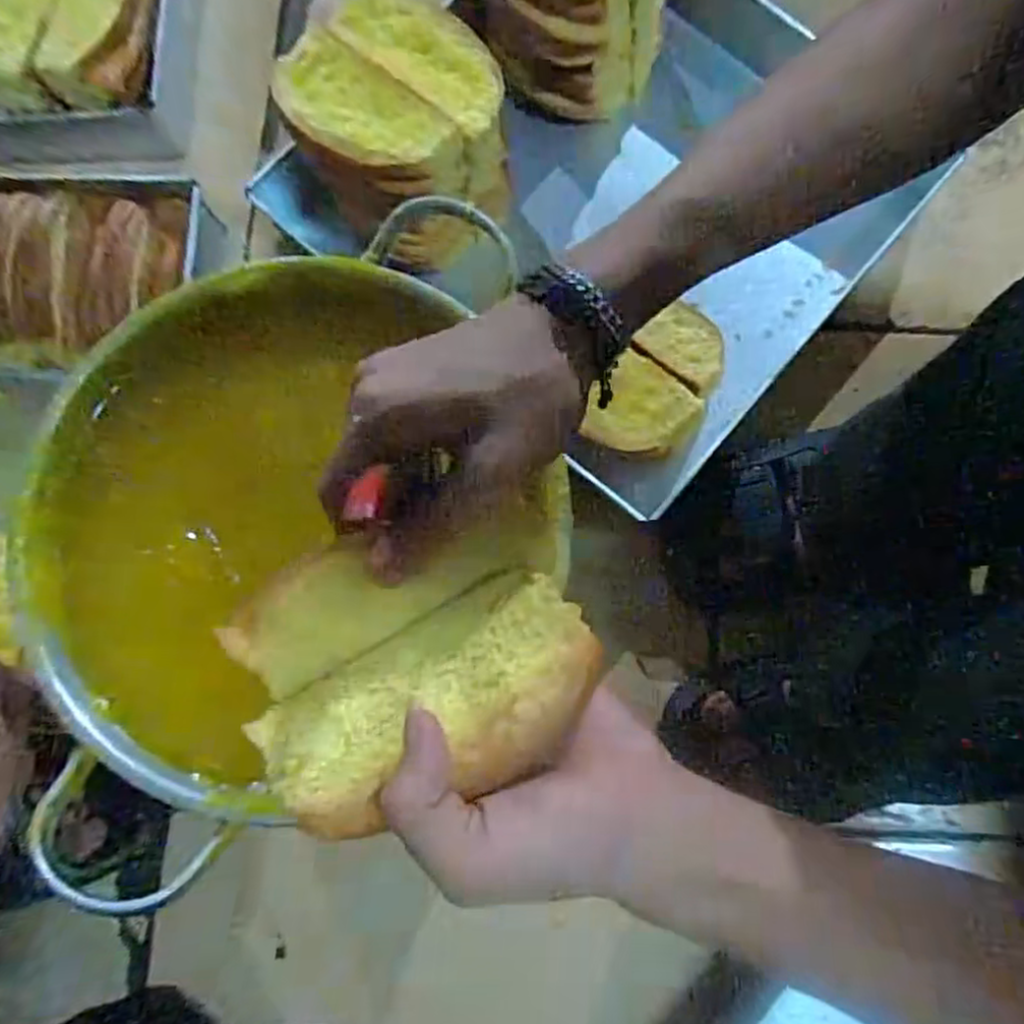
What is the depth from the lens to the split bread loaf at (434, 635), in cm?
27.7
